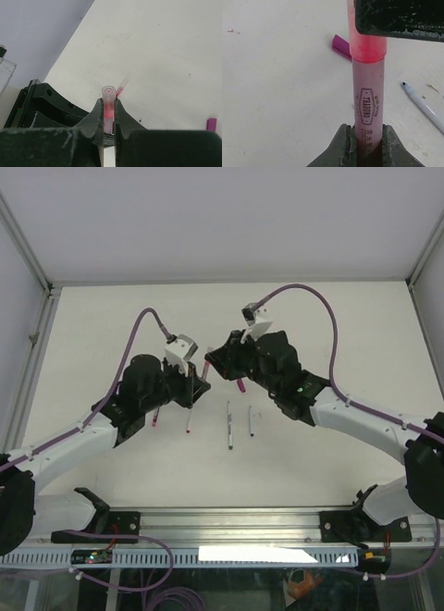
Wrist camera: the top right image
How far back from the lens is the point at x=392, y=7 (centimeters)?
About 7.8cm.

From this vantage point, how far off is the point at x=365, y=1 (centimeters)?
About 7.9cm.

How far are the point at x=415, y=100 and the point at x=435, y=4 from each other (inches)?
About 9.5in.

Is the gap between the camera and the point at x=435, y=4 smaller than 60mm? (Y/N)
N.

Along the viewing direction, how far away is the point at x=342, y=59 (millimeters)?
About 316mm.

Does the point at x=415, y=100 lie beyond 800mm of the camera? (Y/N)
N.

